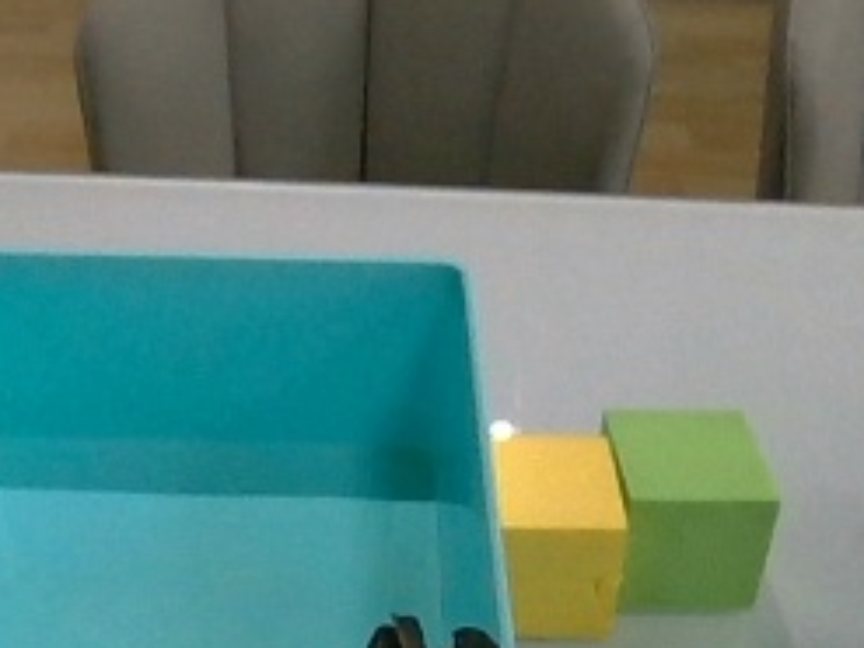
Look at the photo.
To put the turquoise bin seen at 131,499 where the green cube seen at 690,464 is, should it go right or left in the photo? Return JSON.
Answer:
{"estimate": "right"}
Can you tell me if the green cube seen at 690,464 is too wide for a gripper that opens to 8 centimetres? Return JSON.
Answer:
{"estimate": false}
